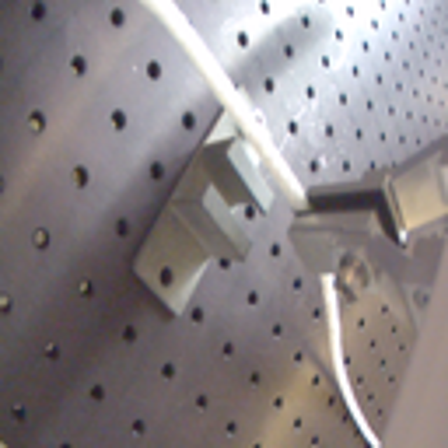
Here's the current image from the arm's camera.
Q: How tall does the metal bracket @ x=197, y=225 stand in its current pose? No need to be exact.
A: The metal bracket @ x=197, y=225 rises 29 mm from the table.
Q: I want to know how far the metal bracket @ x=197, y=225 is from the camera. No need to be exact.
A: From where the picture was taken, the metal bracket @ x=197, y=225 is about 160 mm away.
